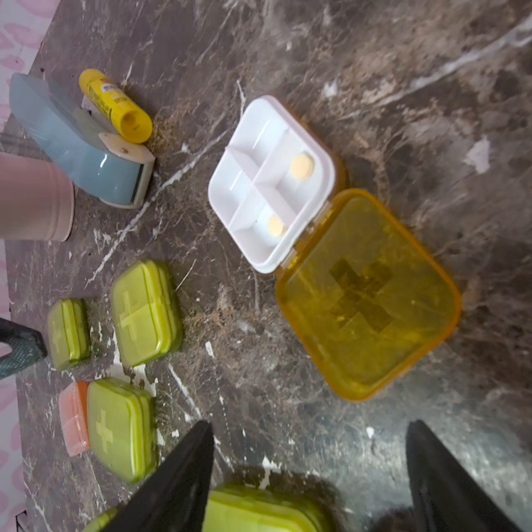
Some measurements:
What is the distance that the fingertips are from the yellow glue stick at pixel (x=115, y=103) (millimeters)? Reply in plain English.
The separation between the fingertips and the yellow glue stick at pixel (x=115, y=103) measures 266 millimeters.
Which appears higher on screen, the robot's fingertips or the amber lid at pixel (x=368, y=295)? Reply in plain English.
The amber lid at pixel (x=368, y=295) is higher in the 2D image.
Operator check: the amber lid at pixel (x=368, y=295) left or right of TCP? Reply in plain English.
To line up with the amber lid at pixel (x=368, y=295), the gripper must shift right.
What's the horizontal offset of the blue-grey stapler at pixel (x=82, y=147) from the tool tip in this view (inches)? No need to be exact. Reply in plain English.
The sideways correction needed to align the end effector with the blue-grey stapler at pixel (x=82, y=147) is 6 inches left.
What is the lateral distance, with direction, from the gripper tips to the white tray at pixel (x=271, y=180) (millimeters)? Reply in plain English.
The arm's lateral step to align the jaws with the white tray at pixel (x=271, y=180) is 19 millimeters left.
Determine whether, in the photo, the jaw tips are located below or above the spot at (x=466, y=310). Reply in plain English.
The jaw tips appear below the spot at (x=466, y=310) in the photo.
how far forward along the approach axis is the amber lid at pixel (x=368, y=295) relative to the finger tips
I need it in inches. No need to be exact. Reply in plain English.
Only counting the approach direction, the amber lid at pixel (x=368, y=295) is forward of the fingertip plane by 2 inches.
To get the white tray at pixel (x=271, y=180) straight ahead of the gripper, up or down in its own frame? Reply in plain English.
In the end effector's frame, the vertical direction toward the white tray at pixel (x=271, y=180) is up.
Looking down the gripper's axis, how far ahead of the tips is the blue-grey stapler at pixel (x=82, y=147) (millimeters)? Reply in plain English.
The gripper's remaining advance to be level with the blue-grey stapler at pixel (x=82, y=147) is 159 millimeters.
